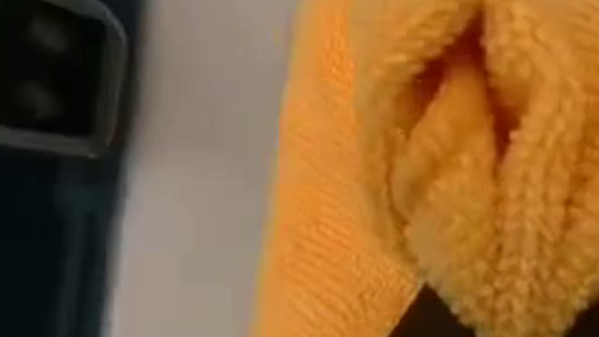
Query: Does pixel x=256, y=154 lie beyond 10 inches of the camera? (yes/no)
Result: No
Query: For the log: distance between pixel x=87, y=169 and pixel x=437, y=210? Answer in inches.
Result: 6.8 inches
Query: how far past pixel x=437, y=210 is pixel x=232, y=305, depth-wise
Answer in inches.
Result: 4.7 inches
